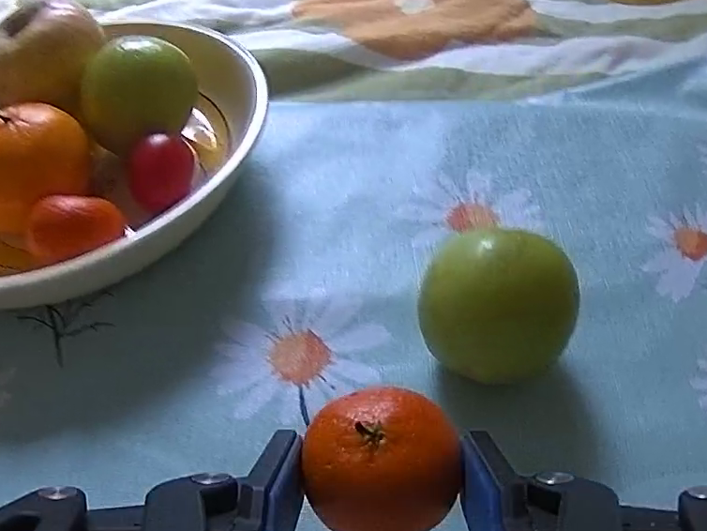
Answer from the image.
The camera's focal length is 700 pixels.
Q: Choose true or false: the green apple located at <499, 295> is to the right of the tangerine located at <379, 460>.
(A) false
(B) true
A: B
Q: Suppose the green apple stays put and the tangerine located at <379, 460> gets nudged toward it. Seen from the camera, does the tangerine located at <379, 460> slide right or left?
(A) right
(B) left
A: A
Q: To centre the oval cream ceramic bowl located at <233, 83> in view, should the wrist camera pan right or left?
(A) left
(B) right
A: A
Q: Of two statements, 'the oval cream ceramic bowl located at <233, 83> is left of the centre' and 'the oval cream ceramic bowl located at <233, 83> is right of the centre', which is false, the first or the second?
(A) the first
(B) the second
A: B
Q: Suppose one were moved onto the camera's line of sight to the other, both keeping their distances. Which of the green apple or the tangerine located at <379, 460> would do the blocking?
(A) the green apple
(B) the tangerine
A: B
